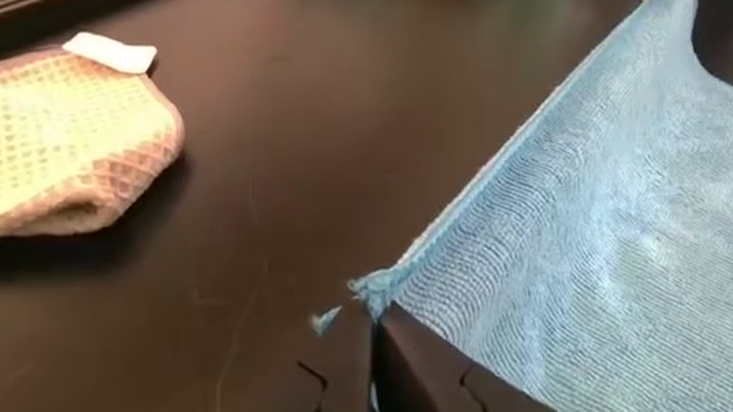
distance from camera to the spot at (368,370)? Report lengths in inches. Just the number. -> 2.8
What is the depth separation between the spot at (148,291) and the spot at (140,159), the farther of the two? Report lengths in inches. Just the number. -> 1.3
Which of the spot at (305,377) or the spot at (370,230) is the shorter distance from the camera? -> spot at (305,377)
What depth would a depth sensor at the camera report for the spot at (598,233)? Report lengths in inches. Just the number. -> 8.3
